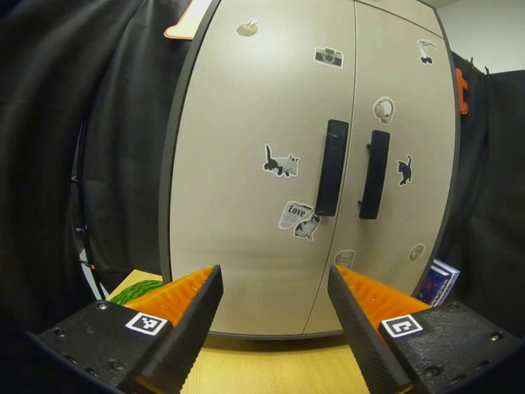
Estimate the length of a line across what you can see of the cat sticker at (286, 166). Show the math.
Physical span ~ 4.9 cm
Edges: (265, 157), (298, 171)
Span in pixels = sqrt((298 - 265)**2 + (171 - 157)**2) = 36 px
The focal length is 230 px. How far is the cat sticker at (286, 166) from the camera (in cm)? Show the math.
Depth = focal length * physical span / span in pixels = 230 * 4.9 / 36 = 31.3 cm
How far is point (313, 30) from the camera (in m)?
0.292
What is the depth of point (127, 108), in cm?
56.2
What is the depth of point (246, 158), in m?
0.301
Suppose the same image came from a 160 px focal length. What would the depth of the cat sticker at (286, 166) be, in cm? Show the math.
Depth = focal length * physical span / span in pixels = 160 * 4.9 / 36 = 21.8 cm
